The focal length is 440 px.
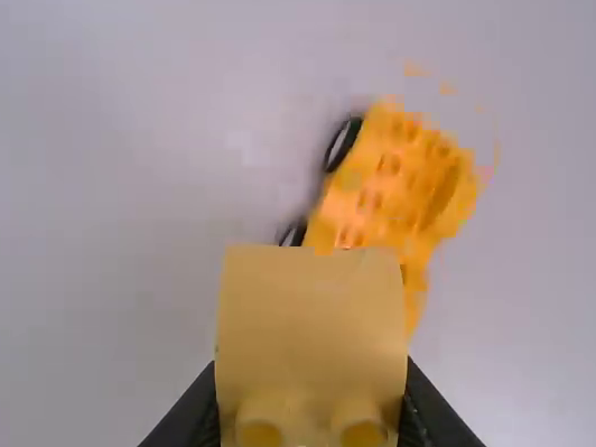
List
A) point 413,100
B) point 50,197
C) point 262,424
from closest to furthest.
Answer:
point 262,424, point 50,197, point 413,100

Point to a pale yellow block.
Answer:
(310,320)

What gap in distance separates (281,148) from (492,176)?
10.6 centimetres

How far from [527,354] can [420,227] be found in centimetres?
10.3

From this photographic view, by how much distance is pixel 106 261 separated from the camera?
0.180 meters

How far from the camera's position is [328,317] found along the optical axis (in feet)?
0.240

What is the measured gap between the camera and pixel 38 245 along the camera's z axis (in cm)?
17.5

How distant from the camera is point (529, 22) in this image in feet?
0.706

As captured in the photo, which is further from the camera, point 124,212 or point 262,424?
point 124,212

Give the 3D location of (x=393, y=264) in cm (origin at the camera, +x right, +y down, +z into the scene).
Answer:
(1.8, 0.8, 8.1)

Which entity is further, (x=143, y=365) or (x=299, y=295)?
(x=143, y=365)

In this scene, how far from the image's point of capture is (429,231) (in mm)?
180

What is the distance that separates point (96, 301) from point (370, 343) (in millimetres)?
143

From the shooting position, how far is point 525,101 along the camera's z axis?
21.6 cm

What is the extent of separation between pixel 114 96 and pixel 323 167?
9.2 centimetres

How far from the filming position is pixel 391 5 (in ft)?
0.657

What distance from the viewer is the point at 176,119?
18.3 cm

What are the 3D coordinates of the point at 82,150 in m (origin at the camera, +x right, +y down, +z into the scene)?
(-0.087, -0.029, 0.177)
